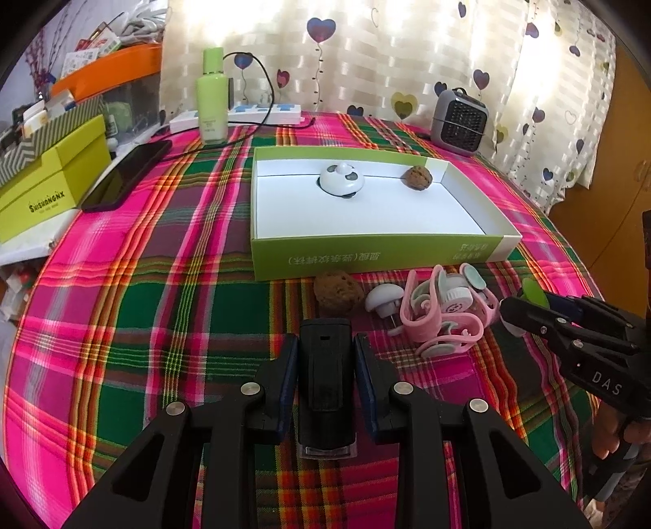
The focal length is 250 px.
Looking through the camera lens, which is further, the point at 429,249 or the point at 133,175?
the point at 133,175

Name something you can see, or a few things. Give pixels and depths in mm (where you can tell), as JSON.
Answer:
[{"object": "pink folded fan", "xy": [444, 313]}, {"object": "white round toy", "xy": [341, 183], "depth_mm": 228}, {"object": "green bottle", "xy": [212, 98], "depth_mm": 255}, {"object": "black phone", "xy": [126, 175], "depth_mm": 224}, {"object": "brown walnut", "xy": [338, 291], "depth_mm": 138}, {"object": "power strip", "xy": [252, 116], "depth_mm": 364}]

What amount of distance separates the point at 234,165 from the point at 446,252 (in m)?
0.245

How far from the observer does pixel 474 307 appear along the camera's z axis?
0.496 feet

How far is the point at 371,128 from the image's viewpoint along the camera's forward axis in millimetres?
430

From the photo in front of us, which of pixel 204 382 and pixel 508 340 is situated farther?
pixel 508 340

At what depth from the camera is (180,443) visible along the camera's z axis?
50mm

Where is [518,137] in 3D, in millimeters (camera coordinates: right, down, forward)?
(608, -440, 521)

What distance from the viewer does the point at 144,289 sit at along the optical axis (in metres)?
0.144

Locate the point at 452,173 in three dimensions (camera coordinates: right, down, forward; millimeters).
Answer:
(161, -131, 268)

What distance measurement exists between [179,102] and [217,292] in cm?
55.8

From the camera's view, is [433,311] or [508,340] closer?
[433,311]

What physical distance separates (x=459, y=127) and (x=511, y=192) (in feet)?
0.535

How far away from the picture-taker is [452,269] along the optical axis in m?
0.191

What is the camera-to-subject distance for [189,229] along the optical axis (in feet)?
0.615

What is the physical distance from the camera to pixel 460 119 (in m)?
0.367

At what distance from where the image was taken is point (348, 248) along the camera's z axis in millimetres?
152

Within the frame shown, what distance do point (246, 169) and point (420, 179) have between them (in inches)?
7.78
